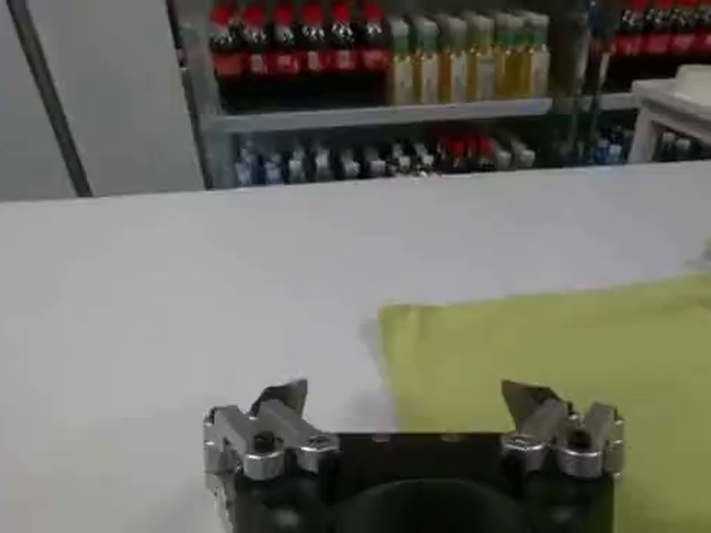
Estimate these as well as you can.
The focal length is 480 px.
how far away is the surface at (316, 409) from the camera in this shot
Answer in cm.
Roughly 27.9 cm.
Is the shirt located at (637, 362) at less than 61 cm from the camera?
Yes.
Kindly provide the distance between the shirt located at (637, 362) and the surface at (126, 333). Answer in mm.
Roughly 350 mm.
